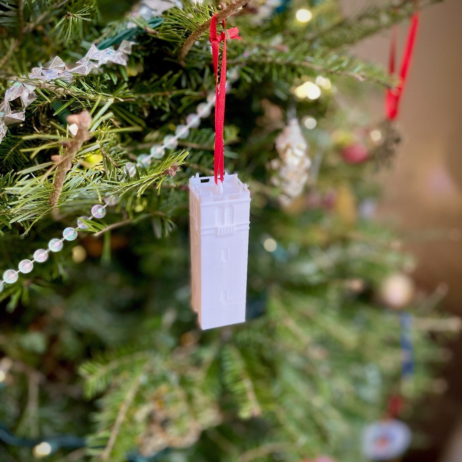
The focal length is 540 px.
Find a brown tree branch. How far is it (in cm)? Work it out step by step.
Pixel: (70, 152)
Opposite edges: (50, 204), (87, 111)
Span in pixels = sqrt((87 - 50)^2 + (204 - 111)^2) = 100 px
Real span ≈ 4.6 cm
Distance = focal length * real span / span in pixels = 540 * 4.6 / 100 = 24.8 cm
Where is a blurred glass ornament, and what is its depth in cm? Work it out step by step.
Pixel: (291, 162)
Opposite edges: (289, 205), (293, 117)
Span in pixels = sqrt((293 - 289)^2 + (205 - 117)^2) = 88 px
Real span ≈ 6.2 cm
Distance = focal length * real span / span in pixels = 540 * 6.2 / 88 = 38.0 cm
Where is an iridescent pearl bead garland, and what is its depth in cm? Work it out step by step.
Pixel: (179, 130)
Opposite edges: (129, 176), (238, 76)
Span in pixels = sqrt((238 - 129)^2 + (176 - 76)^2) = 148 px
Real span ≈ 9.3 cm
Distance = focal length * real span / span in pixels = 540 * 9.3 / 148 = 33.9 cm
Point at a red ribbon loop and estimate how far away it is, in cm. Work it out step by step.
Pixel: (220, 91)
Opposite edges: (215, 13), (217, 184)
Span in pixels = sqrt((217 - 215)^2 + (184 - 13)^2) = 171 px
Real span ≈ 9.1 cm
Distance = focal length * real span / span in pixels = 540 * 9.1 / 171 = 28.7 cm
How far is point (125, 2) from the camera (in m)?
0.465
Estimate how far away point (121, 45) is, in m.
0.309
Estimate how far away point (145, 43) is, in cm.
32.9
